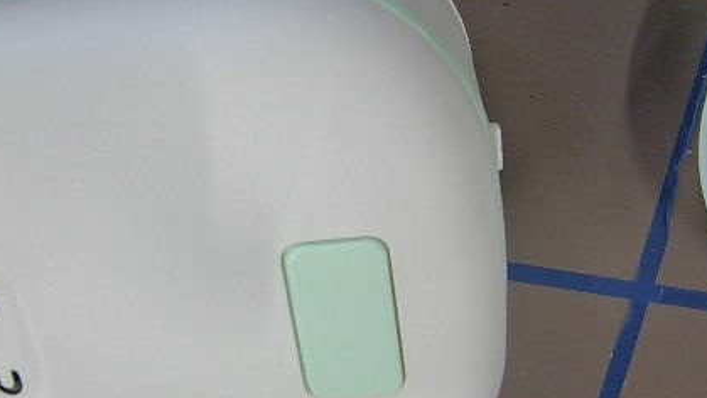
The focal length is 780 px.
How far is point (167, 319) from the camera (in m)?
0.19
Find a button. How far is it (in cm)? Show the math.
Location: (341, 295)
Opposite edges: (293, 325), (395, 312)
Size in the image = √((395 − 293)² + (325 − 312)²) = 103 px
True size ≈ 2.5 cm
Depth = focal length × true size / size in the image = 780 × 2.5 / 103 = 18.9 cm
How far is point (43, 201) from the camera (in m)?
0.18
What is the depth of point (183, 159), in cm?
17.7
